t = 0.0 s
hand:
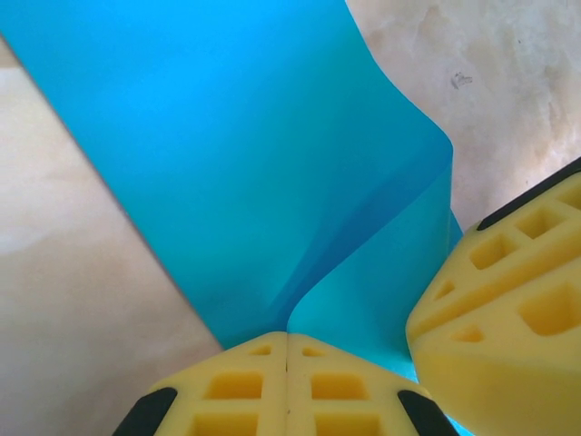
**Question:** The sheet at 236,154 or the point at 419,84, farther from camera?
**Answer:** the point at 419,84

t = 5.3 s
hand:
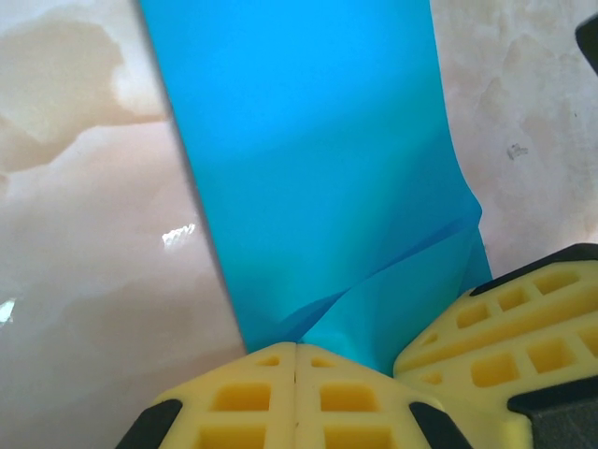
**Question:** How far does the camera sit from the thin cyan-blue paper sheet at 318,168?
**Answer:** ~0.102m

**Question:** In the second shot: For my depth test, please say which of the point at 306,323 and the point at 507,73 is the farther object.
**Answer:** the point at 507,73

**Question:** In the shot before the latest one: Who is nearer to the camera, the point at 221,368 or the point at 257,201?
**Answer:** the point at 221,368

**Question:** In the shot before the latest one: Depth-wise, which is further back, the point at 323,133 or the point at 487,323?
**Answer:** the point at 323,133

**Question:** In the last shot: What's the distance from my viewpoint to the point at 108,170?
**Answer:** ~0.079m

